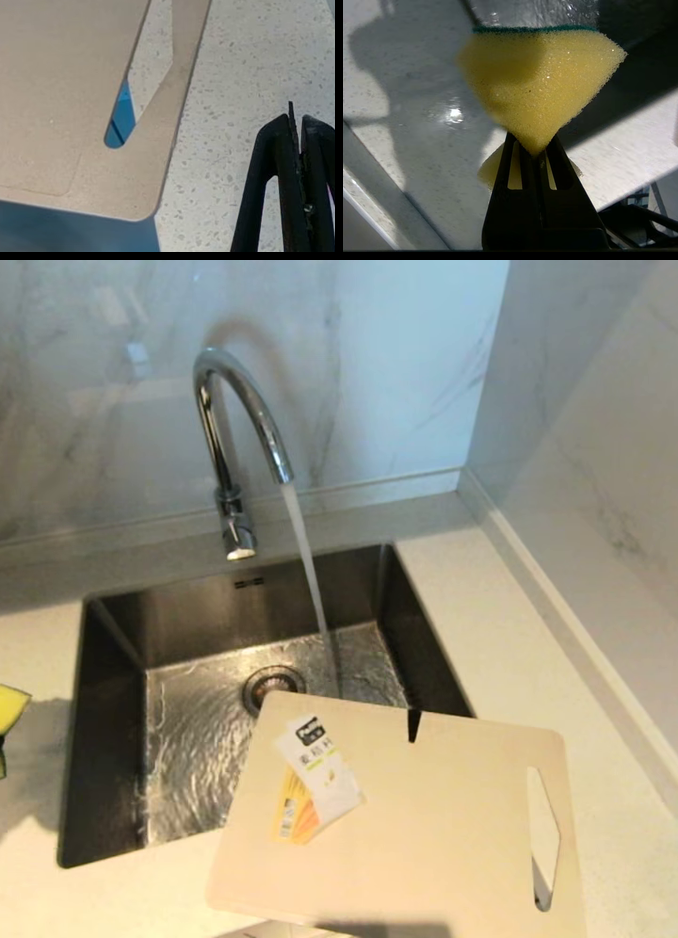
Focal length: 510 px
Report the depth value at the spot at pixel column 194, row 123.

37.1 cm.

Report the point-to-point distance between the spot at pixel column 46, row 198 and the spot at pixel column 223, row 77.

15.0 cm.

Is the spot at pixel column 56, row 203 at less than 17 cm from the camera?

No.

